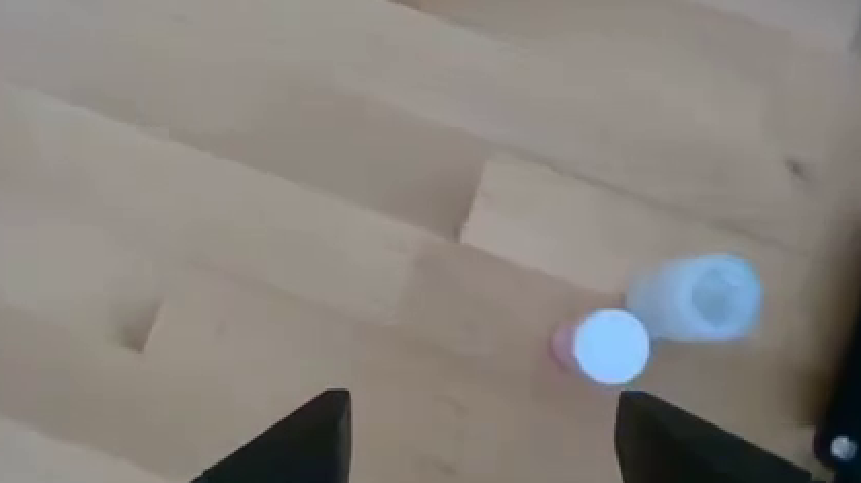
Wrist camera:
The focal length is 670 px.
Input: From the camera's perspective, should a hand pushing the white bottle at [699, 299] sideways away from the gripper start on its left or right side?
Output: Left.
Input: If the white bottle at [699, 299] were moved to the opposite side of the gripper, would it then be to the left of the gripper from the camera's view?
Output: Yes.
